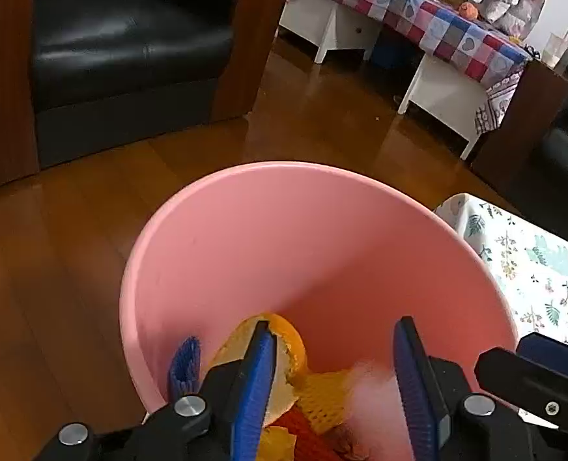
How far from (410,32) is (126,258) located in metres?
1.38

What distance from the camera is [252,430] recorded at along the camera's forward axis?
0.09 metres

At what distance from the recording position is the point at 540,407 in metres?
0.11

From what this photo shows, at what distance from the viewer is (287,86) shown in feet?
5.22

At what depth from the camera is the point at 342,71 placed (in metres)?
1.89

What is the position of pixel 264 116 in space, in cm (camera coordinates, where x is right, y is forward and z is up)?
(-7.4, 135.9, 39.7)

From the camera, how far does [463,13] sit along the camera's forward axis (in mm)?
1344

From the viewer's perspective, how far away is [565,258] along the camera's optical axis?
337mm

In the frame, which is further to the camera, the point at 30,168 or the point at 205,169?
the point at 205,169

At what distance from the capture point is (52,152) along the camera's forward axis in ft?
2.83

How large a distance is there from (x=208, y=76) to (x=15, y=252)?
0.67 meters

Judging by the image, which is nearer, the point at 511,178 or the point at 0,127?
the point at 0,127

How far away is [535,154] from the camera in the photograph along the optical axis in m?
1.23

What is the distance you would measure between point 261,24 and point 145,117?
16.21 inches

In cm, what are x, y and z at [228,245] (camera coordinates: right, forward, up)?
(-3.9, 27.5, -1.0)

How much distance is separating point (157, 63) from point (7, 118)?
386 mm

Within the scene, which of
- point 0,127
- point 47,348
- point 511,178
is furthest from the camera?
point 511,178

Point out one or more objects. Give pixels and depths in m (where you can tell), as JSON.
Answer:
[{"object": "blurred pale pink-white wad", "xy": [372, 391]}, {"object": "table", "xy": [561, 280], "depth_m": 0.319}, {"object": "pink bin", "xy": [268, 241], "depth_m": 0.296}, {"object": "black armchair", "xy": [105, 13], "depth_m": 0.854}, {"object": "checked cloth", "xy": [411, 7], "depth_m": 1.397}]
